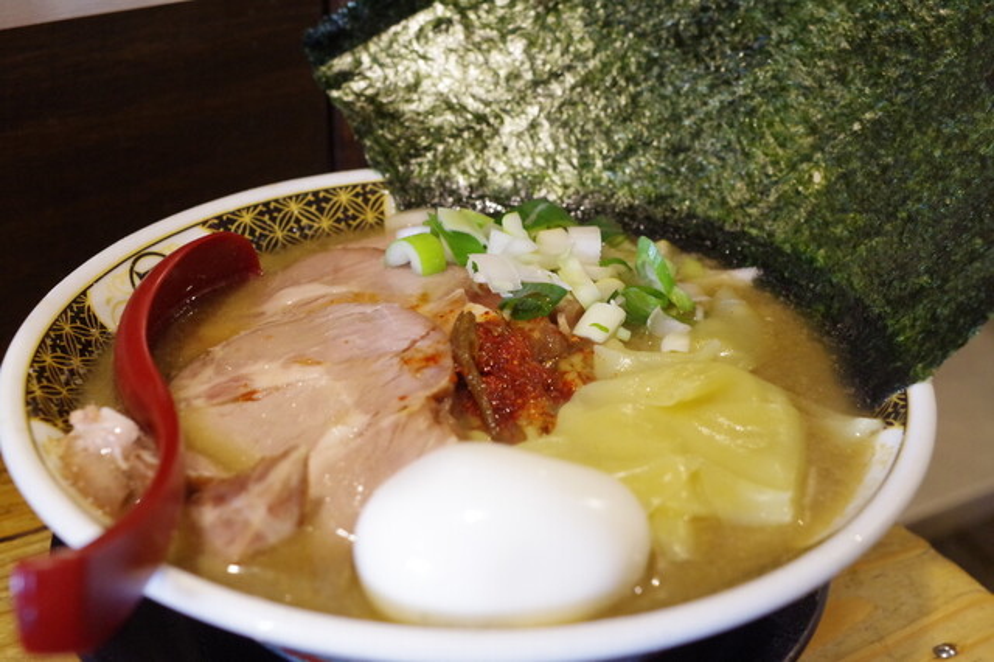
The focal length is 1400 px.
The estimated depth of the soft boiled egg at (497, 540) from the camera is 0.28 m.
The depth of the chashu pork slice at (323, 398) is 0.33 m.
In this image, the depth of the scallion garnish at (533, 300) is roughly 0.37 m.
